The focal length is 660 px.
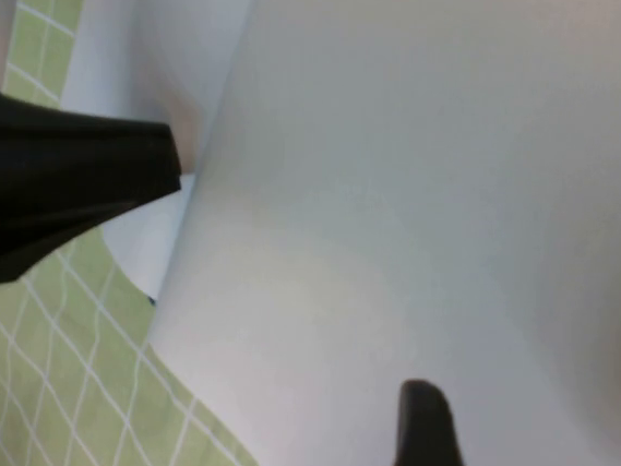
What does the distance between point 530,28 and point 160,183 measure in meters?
0.128

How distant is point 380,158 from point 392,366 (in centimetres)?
5.9

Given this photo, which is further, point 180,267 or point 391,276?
point 180,267

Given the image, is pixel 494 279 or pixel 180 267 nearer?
pixel 494 279

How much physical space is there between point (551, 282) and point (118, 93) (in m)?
0.235

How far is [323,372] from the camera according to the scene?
20.7 centimetres

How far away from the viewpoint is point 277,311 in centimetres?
22.3

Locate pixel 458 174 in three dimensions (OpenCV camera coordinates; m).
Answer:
(0.038, -0.015, 0.173)

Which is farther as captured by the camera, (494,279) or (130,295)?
(130,295)

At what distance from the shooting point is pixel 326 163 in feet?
0.677

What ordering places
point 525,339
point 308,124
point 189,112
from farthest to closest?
point 189,112 → point 308,124 → point 525,339

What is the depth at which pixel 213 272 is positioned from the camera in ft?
0.821

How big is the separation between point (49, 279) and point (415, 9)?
297 mm

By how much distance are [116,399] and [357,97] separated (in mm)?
217

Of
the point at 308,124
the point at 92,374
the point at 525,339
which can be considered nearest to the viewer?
the point at 525,339

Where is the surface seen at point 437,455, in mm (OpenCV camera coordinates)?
(17, 30, 90)

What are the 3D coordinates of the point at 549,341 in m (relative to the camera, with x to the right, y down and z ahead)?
(0.055, 0.025, 0.153)

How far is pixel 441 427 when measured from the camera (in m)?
0.097

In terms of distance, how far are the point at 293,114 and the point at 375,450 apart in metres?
0.108

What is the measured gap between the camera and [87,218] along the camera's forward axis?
0.746ft

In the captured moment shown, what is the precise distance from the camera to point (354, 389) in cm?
19.7

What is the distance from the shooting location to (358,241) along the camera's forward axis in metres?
0.197

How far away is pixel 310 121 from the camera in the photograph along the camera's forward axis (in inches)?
8.34
